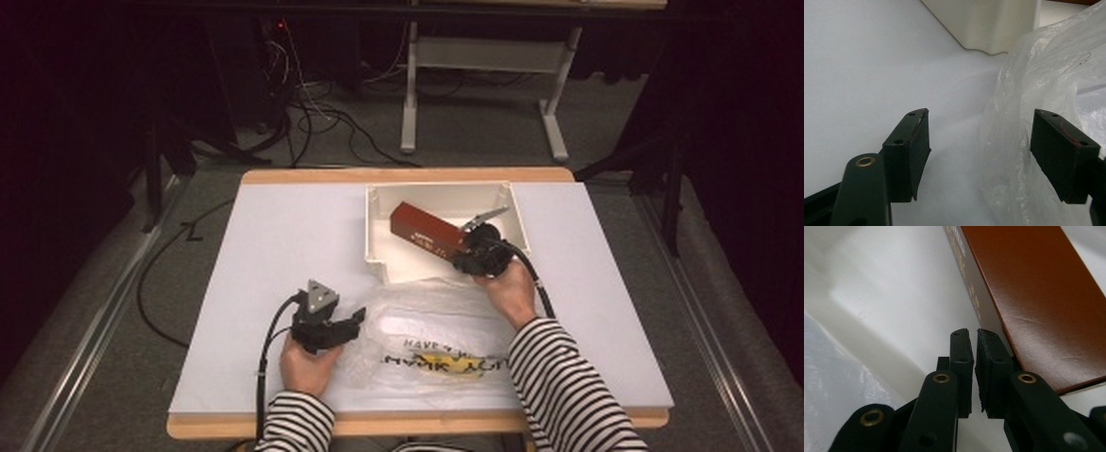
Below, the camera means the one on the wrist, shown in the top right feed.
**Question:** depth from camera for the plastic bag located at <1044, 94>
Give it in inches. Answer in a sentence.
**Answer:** The z-distance from the camera to the plastic bag located at <1044, 94> is 5.1 inches.

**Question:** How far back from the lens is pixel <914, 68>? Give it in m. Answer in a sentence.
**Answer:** The camera is separated from pixel <914, 68> by 0.154 meters.

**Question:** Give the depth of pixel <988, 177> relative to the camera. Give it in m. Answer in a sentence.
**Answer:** The distance from the camera to pixel <988, 177> is 0.108 meters.

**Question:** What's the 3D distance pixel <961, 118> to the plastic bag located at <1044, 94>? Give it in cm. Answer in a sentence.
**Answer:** The plastic bag located at <1044, 94> lies at a distance from pixel <961, 118> of about 5.5 centimeters.

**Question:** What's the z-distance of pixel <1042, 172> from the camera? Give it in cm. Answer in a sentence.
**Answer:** From where the picture was taken, pixel <1042, 172> is about 9.1 centimeters away.

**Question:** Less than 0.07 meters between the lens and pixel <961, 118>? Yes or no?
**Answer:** no

